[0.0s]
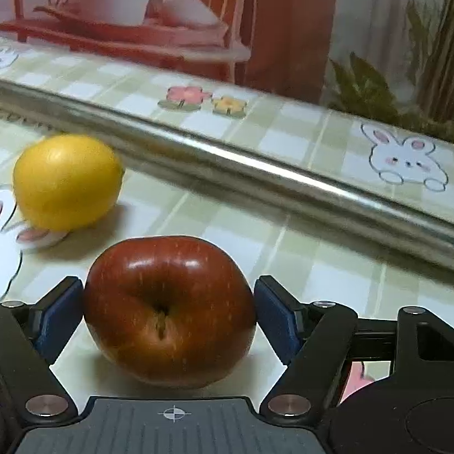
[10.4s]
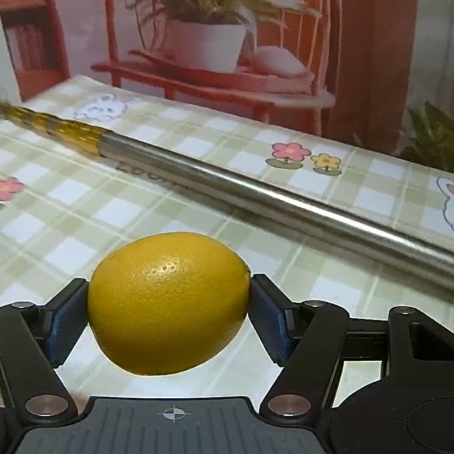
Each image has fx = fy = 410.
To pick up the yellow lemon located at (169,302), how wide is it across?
approximately 5.3 cm
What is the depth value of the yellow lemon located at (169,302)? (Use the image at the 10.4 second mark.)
approximately 12.1 cm
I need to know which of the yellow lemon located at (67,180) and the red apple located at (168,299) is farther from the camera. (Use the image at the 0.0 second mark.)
the yellow lemon
